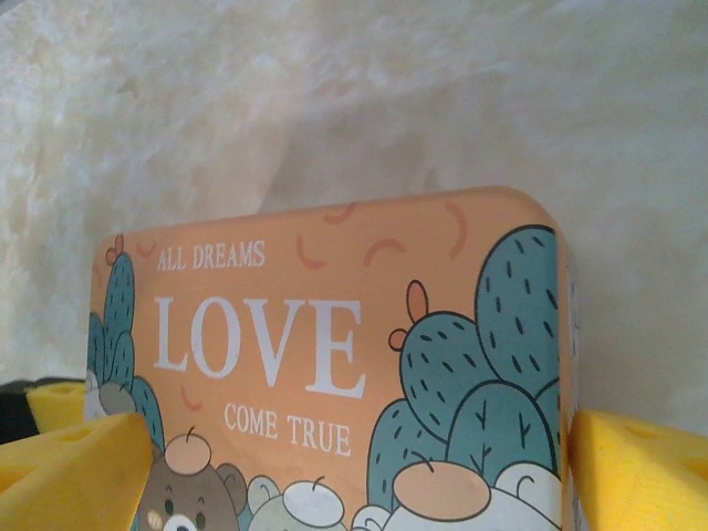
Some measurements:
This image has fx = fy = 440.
**Question:** Please estimate the fingertips' distance from the box near (x=357, y=365).
**Answer:** approximately 0.02 m

